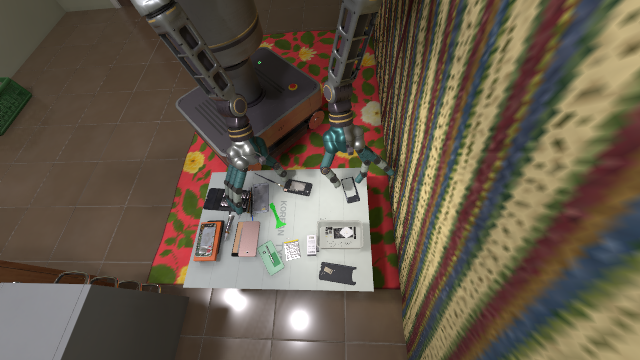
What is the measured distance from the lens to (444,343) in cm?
63.6

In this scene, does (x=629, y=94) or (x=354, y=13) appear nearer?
(x=629, y=94)

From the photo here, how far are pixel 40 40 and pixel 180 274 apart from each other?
107.43 inches

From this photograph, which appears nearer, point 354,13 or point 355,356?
point 354,13

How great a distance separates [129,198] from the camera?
146.0cm

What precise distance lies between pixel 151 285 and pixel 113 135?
1131 mm

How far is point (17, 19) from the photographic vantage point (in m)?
2.147

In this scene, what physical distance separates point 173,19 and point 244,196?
668 mm

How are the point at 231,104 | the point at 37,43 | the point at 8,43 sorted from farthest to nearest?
the point at 37,43 → the point at 8,43 → the point at 231,104

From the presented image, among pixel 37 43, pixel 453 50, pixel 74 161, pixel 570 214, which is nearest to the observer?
pixel 570 214

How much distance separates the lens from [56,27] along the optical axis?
7.909 feet

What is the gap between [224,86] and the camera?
2.579 ft

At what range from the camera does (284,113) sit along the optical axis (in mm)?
1280

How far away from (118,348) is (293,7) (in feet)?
8.177

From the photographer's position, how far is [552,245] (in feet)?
0.976

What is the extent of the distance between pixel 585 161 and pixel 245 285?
37.78 inches

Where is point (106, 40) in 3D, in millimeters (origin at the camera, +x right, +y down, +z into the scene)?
(-1853, -1211, 2234)

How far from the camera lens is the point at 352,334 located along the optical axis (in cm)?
105.7

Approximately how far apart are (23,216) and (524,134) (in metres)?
2.274

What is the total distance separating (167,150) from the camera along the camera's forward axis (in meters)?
1.599

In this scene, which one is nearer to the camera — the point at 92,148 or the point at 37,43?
the point at 92,148

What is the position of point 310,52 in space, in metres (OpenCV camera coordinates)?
(-0.070, -0.946, 1.910)

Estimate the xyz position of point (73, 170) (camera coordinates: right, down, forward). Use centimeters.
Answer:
(-152.3, -5.9, 159.0)
